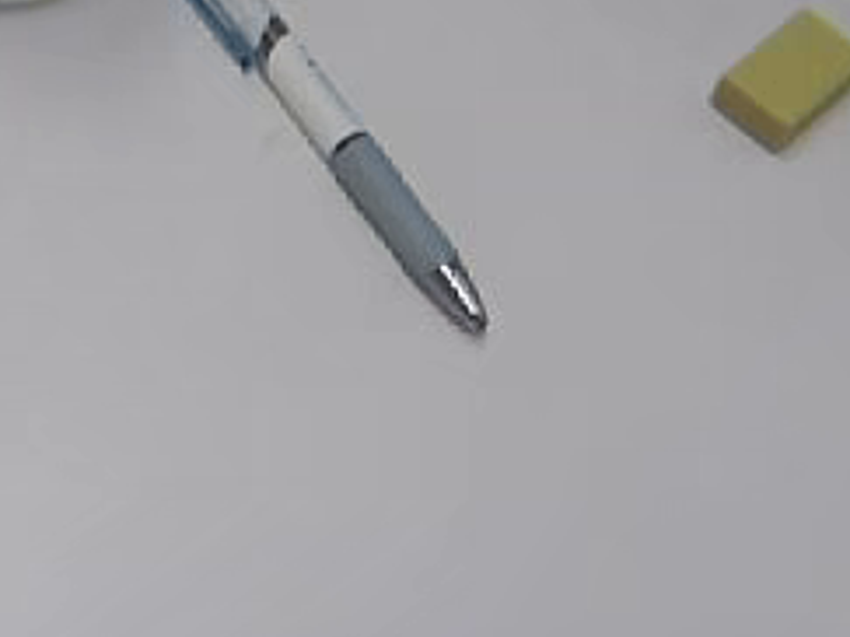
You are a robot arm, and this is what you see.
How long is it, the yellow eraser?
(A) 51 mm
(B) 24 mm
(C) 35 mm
C
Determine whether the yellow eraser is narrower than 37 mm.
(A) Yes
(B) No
A
